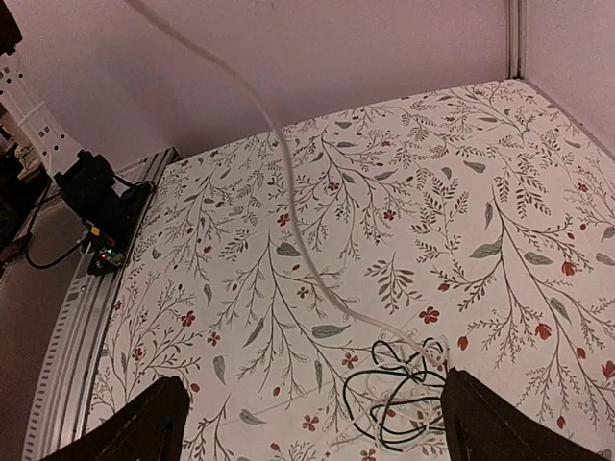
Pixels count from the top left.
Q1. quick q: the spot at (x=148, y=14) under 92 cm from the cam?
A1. Yes

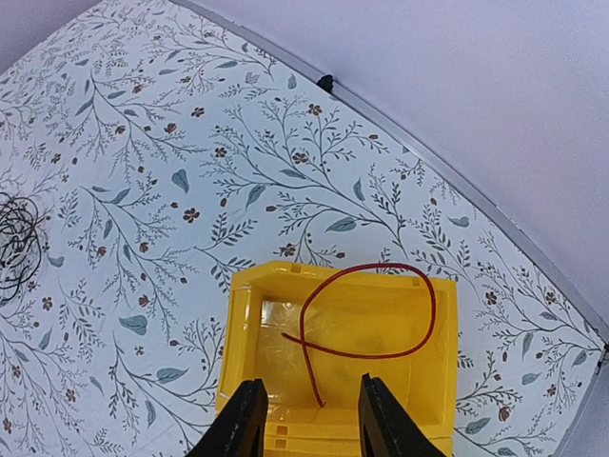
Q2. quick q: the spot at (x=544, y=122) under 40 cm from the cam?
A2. Yes

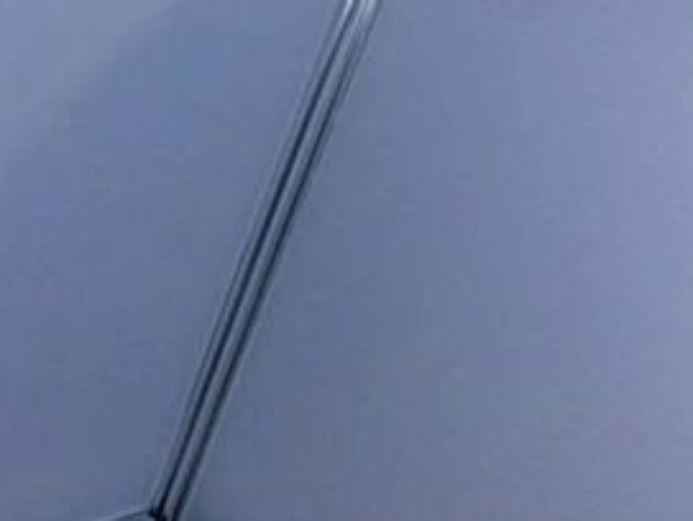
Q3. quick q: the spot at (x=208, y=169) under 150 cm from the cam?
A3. Yes

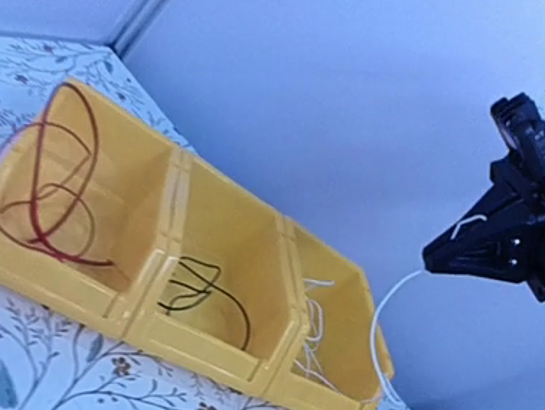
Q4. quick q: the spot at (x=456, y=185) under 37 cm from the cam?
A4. No

